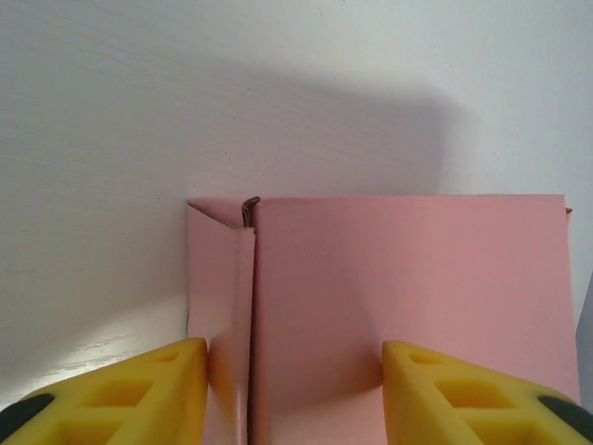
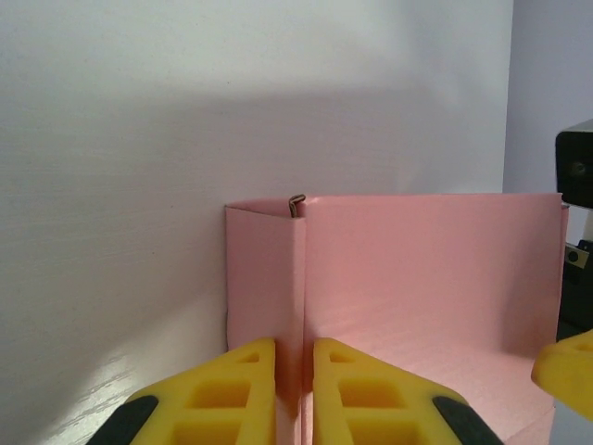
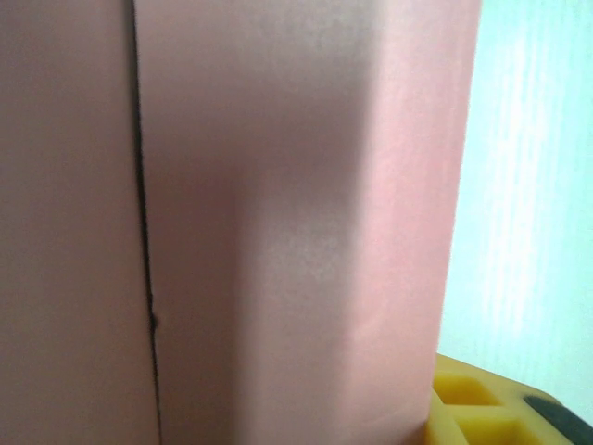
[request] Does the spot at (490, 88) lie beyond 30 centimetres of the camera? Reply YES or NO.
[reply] NO.
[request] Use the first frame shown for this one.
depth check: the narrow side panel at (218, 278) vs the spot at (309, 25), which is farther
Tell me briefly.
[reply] The farther one is the spot at (309, 25).
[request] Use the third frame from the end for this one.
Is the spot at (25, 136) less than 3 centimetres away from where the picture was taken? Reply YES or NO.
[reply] NO.
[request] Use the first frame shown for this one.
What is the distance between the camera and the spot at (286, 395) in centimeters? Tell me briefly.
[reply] Close to 7.9 centimetres.
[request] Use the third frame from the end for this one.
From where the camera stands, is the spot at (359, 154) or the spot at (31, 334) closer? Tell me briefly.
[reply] The closer one is the spot at (31, 334).
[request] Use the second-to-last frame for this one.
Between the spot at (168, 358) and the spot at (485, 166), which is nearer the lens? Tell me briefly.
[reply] That's the spot at (168, 358).
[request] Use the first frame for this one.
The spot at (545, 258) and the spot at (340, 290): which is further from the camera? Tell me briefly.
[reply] That would be the spot at (545, 258).
